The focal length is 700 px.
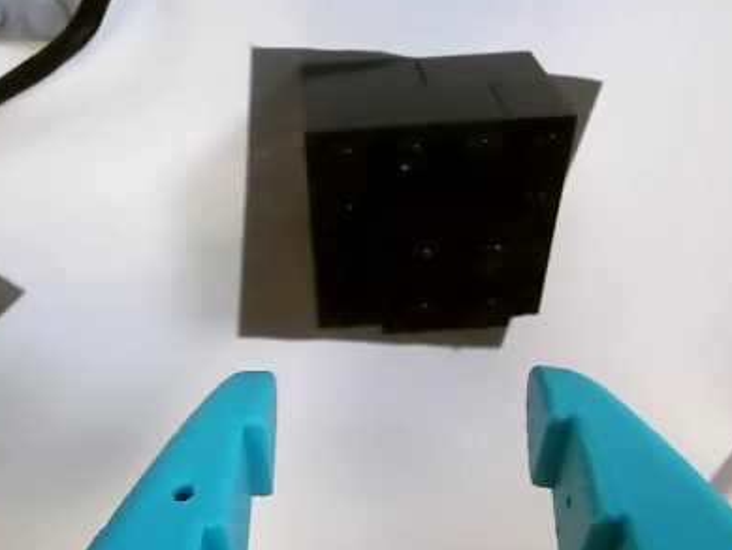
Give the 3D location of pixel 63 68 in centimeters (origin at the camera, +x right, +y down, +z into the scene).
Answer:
(-4.0, -2.7, 9.0)

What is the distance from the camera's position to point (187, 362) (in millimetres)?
124

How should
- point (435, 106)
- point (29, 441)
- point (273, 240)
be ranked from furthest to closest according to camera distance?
point (29, 441)
point (273, 240)
point (435, 106)

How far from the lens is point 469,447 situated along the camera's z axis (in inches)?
5.79

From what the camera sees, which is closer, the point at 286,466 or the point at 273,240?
the point at 273,240

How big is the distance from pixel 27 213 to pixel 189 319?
31mm

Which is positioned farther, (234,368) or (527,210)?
(234,368)

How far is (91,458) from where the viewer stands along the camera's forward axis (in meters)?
0.137

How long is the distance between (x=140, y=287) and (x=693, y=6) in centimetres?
8.9

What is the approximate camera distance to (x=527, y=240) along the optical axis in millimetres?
88

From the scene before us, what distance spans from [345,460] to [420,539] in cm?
3.4

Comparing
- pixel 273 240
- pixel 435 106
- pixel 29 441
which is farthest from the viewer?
pixel 29 441

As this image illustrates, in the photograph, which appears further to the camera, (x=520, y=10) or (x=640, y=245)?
(x=640, y=245)

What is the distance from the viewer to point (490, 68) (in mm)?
92

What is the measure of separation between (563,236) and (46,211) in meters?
0.081

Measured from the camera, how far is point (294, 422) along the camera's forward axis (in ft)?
0.451

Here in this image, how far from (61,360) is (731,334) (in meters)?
0.118

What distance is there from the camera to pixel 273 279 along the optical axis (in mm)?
115

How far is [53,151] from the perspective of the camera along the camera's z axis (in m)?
0.097

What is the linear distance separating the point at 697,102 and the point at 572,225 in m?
0.024

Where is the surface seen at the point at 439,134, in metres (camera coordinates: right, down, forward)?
(0.008, -0.016, 0.079)

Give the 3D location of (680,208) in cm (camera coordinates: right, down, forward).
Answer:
(4.8, -1.0, 11.6)

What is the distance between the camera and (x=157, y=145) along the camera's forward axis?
98mm
